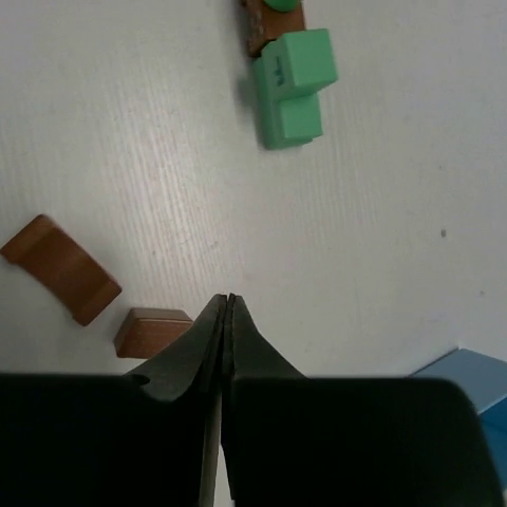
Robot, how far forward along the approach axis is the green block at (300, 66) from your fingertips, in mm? 145 millimetres
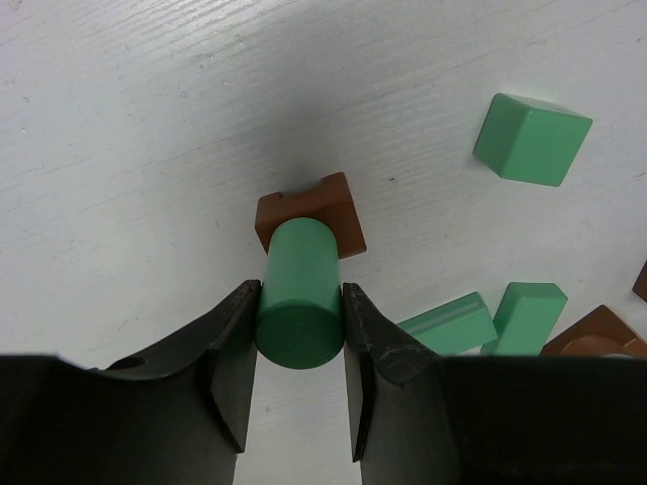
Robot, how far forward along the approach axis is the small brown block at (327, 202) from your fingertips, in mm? 40 millimetres
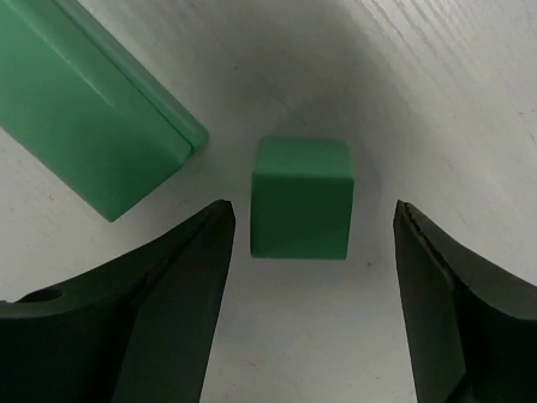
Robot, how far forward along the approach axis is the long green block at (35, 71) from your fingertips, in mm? 9 millimetres
